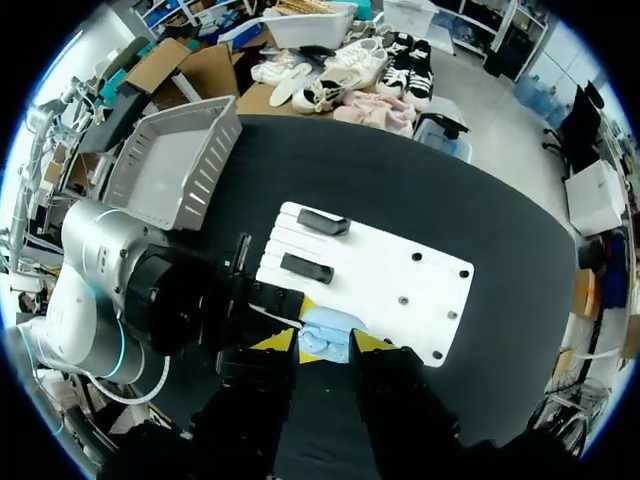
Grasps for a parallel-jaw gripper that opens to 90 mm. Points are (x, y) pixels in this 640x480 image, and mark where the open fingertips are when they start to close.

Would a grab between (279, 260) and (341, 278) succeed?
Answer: Yes

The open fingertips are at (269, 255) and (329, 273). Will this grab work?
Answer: No

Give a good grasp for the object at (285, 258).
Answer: [[304, 284], [314, 253]]

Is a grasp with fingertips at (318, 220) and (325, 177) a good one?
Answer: No

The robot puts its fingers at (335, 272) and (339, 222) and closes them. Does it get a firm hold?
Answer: No

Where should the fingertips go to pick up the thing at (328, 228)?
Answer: [[319, 241], [329, 211]]

